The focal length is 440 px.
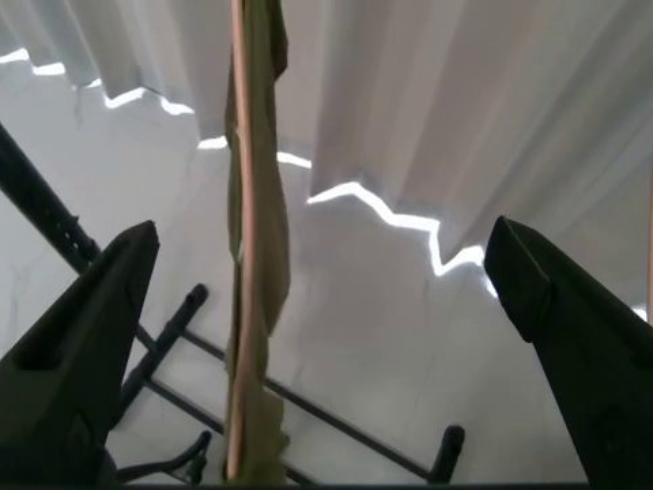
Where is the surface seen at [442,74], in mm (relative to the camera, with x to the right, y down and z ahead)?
(223, -332, 869)

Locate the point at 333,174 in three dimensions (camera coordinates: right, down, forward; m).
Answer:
(0.018, -0.202, 1.268)

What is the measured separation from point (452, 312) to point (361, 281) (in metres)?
0.25

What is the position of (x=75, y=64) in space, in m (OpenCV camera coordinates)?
(-0.830, -0.597, 1.370)

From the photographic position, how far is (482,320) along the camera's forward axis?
3.872 ft

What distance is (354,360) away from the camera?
3.646ft

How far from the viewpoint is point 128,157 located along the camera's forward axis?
1.33 meters

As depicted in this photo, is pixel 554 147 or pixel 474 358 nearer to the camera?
pixel 554 147

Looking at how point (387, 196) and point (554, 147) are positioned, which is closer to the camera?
point (554, 147)

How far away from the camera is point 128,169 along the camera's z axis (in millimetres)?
1308

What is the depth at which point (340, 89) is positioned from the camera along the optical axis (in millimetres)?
1016

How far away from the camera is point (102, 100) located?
4.628 ft

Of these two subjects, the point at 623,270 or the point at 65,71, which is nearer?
the point at 623,270

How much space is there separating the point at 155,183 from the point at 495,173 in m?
0.94

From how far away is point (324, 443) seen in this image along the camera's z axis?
1.00m

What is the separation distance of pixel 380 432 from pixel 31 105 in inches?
58.37

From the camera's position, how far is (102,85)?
1375 millimetres

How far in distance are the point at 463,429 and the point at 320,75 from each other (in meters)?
0.88

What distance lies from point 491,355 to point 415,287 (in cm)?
25.2

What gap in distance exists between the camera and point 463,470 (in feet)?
3.29

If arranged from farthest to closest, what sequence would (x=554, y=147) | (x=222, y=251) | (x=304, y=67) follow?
(x=222, y=251) → (x=304, y=67) → (x=554, y=147)

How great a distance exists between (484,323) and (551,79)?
63.4 cm

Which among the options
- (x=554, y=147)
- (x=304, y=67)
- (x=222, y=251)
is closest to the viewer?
(x=554, y=147)
